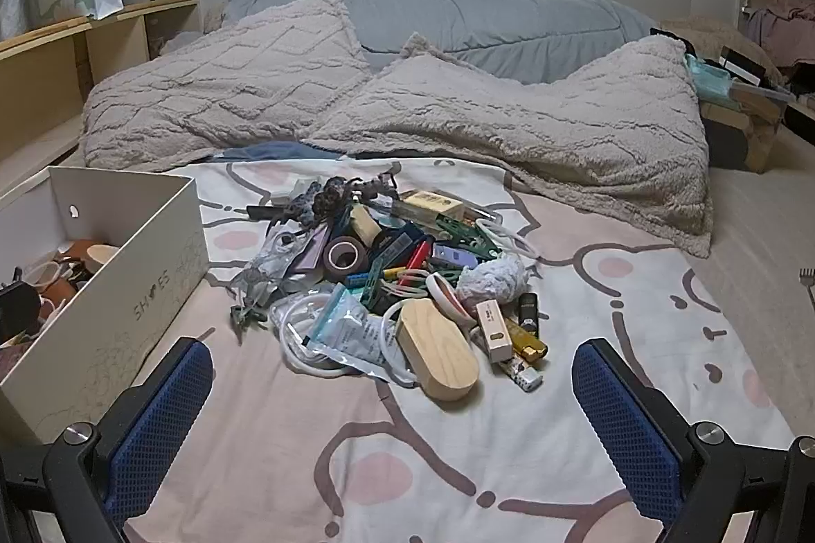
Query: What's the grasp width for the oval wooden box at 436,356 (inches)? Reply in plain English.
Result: The real width of the oval wooden box at 436,356 is roughly 1.9 in.
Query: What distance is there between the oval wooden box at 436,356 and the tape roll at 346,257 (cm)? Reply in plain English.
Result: Measured point to point, the oval wooden box at 436,356 and the tape roll at 346,257 are 15.3 cm apart.
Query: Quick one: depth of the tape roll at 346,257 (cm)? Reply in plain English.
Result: From the viewpoint of this photo, the tape roll at 346,257 is 42.2 cm away.
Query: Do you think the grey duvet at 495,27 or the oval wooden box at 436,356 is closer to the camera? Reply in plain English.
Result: Comparing the grey duvet at 495,27 with the oval wooden box at 436,356, the nearer to the camera is the oval wooden box.
